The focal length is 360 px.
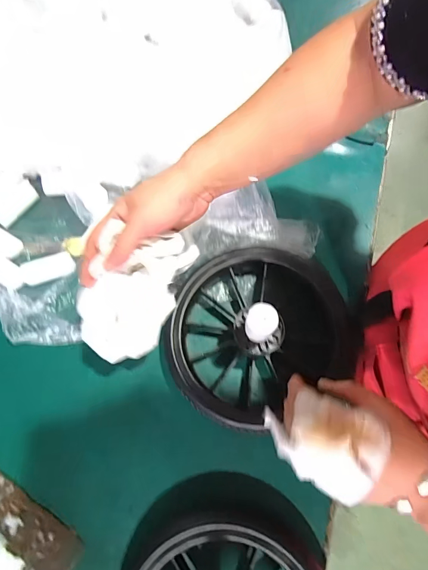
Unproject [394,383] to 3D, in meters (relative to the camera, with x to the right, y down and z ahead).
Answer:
(0.191, 0.104, 0.375)

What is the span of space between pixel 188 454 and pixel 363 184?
0.447 metres

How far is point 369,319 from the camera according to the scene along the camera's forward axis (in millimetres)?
416

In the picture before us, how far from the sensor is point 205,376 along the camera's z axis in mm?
459

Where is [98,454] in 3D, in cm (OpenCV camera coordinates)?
(-14.4, 21.0, 44.0)

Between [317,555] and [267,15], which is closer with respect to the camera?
[317,555]

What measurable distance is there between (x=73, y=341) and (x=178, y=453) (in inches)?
7.88

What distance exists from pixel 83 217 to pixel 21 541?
15.52 inches

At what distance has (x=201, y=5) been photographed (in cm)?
57.2

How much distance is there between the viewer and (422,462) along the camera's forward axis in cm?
28.5

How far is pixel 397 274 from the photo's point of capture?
25.9 centimetres

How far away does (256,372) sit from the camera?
46.0 centimetres

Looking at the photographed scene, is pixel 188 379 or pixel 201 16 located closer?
pixel 188 379

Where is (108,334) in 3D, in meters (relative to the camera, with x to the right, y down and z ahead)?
(-0.121, 0.057, 0.411)

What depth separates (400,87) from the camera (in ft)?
0.922

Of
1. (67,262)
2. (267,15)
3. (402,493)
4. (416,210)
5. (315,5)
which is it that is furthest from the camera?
(416,210)

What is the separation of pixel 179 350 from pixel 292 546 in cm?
24.3

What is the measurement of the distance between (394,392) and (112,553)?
365 mm

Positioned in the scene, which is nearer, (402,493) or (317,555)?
(402,493)

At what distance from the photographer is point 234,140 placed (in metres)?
0.324

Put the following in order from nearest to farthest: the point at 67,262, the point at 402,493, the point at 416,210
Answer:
the point at 402,493 < the point at 67,262 < the point at 416,210

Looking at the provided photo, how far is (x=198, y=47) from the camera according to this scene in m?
0.604

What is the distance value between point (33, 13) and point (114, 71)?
0.143 m
